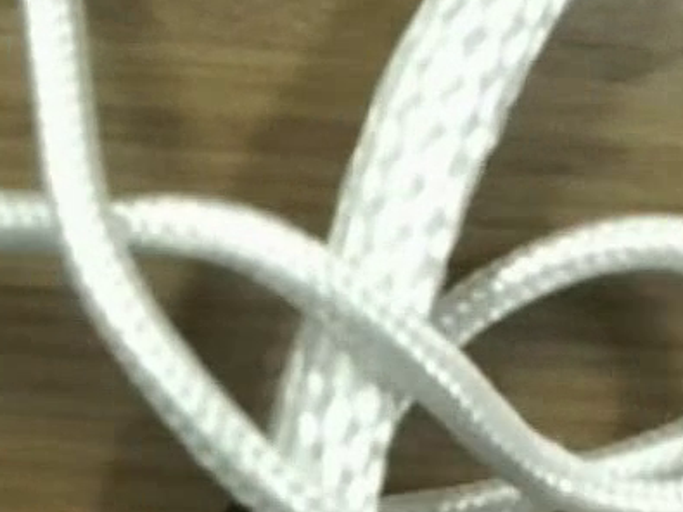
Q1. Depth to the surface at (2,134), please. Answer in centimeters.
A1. 15.8

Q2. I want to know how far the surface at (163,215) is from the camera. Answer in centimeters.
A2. 14.6

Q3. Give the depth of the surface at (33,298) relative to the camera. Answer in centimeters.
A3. 16.1

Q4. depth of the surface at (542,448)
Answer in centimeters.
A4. 15.6

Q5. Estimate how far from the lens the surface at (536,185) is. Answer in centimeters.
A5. 17.3

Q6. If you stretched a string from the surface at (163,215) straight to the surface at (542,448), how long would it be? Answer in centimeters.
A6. 5.2

